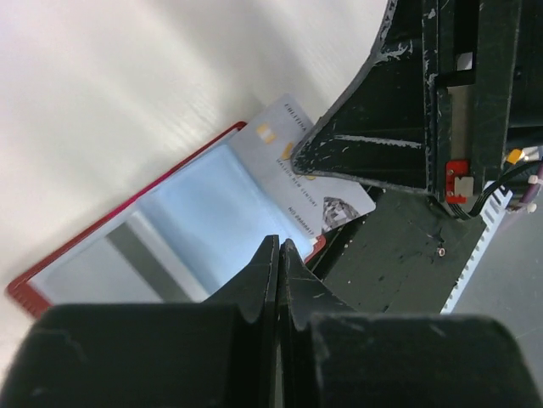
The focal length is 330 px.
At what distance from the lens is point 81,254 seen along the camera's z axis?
0.177m

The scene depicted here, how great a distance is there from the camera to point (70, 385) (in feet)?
0.097

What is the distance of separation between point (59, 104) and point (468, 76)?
19.0 cm

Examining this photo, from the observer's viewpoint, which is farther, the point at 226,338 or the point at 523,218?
the point at 523,218

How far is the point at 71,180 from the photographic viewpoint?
17.6cm

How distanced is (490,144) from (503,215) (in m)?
0.258

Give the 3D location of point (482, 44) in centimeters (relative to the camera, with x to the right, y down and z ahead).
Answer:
(6.4, -4.9, 10.1)

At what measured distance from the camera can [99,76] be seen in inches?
7.10

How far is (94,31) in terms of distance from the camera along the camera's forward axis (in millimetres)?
179

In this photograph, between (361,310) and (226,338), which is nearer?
(226,338)

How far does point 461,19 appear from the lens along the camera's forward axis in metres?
0.110

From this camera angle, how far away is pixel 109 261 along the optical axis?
179 mm

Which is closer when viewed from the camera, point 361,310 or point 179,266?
point 179,266

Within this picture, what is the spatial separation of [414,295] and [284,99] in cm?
19.5

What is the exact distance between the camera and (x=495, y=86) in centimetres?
10.5

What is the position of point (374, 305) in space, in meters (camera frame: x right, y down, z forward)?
(0.077, 0.078, 0.257)

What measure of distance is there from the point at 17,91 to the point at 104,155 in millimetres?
49

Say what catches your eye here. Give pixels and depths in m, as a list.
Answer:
- black mounting plate [399,255]: 0.267 m
